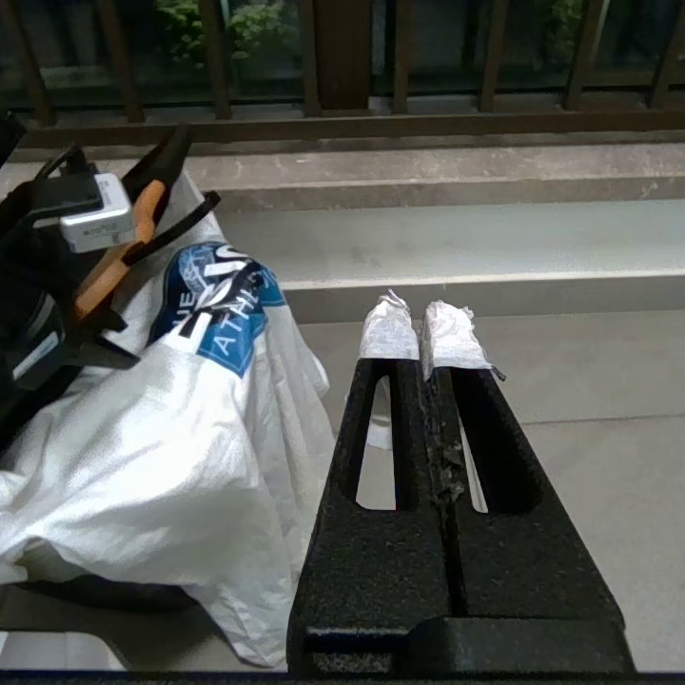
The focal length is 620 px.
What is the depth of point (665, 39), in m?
0.846
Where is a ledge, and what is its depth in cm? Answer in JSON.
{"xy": [279, 182], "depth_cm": 85.5}
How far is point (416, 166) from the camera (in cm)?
86.8
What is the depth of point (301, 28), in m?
0.805
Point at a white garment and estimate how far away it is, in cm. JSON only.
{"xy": [152, 486], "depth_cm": 43.9}
